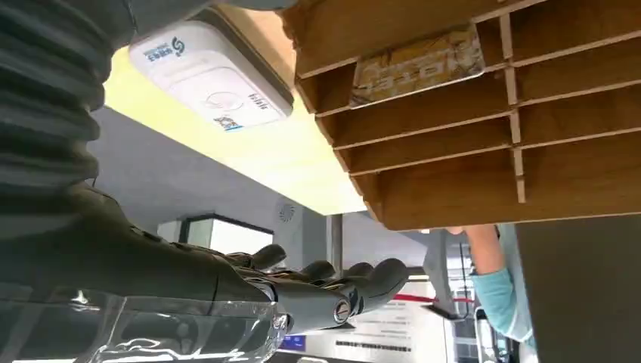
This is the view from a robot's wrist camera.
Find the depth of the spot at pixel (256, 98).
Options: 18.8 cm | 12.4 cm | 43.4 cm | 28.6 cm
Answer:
28.6 cm
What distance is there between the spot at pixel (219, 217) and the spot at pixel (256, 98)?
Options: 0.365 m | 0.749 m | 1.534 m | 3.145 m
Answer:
3.145 m
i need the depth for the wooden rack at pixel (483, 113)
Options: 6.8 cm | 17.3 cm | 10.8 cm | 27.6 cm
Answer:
17.3 cm
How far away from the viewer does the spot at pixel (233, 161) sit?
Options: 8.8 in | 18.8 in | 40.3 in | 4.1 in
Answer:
18.8 in
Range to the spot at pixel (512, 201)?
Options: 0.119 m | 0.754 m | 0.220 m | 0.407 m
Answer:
0.220 m
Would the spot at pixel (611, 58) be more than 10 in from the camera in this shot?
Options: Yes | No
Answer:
No
